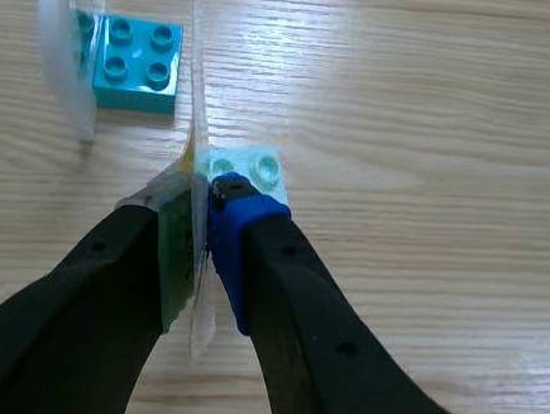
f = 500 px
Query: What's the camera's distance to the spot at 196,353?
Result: 0.20 m
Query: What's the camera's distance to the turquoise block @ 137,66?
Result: 0.19 m
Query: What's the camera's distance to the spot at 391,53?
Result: 0.23 m
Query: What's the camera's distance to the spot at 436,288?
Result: 0.22 m
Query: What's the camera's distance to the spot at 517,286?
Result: 0.22 m
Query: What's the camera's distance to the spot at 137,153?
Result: 0.20 m
